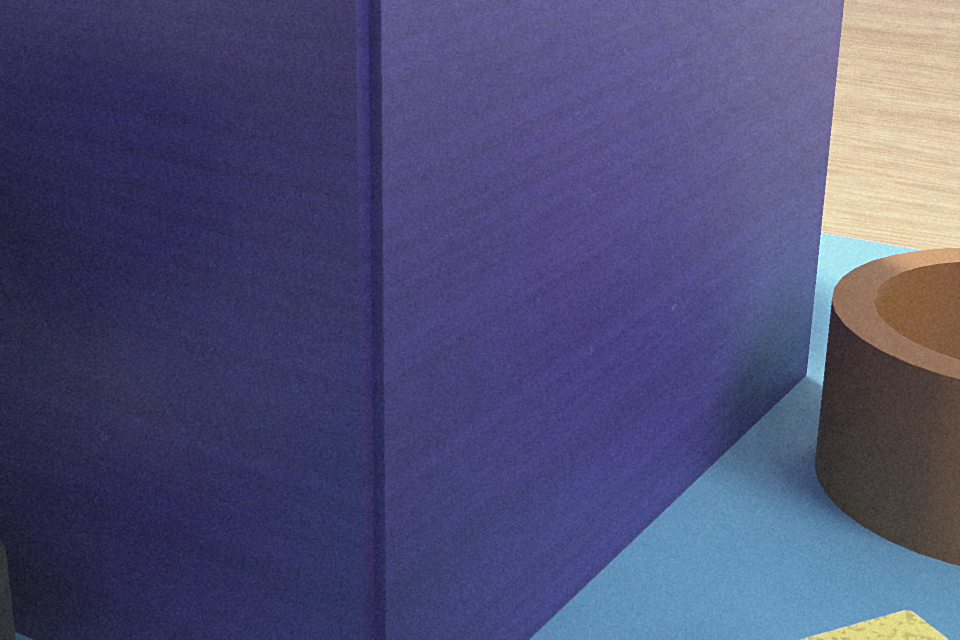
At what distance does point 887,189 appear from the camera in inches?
115.46

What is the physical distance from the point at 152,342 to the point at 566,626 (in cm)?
12.0

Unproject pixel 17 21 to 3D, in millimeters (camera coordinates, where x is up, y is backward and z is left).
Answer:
(55, -305, 85)

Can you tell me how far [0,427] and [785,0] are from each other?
217 millimetres

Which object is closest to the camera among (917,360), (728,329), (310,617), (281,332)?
(281,332)

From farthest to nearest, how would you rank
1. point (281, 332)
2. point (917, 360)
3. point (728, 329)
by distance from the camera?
point (728, 329) > point (917, 360) > point (281, 332)

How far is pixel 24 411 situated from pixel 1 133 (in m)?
0.059

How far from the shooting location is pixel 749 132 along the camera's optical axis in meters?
0.416

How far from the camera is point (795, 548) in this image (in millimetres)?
406

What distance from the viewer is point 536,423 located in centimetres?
34.7

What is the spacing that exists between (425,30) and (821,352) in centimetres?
27.1

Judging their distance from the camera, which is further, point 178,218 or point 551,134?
point 551,134

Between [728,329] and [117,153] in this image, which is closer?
[117,153]

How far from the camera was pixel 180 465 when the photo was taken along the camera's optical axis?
321 millimetres

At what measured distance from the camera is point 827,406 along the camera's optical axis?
0.429m

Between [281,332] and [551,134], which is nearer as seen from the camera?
[281,332]

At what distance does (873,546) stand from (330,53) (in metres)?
0.208

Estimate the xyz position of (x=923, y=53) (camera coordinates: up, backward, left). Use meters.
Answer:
(0.622, -3.874, -1.035)

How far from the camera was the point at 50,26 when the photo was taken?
0.987ft

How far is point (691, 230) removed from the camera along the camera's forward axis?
0.397 metres

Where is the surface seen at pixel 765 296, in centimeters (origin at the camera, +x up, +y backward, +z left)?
(0.6, -45.3, -7.8)

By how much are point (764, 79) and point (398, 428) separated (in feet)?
0.547

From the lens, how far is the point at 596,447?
37.7 cm
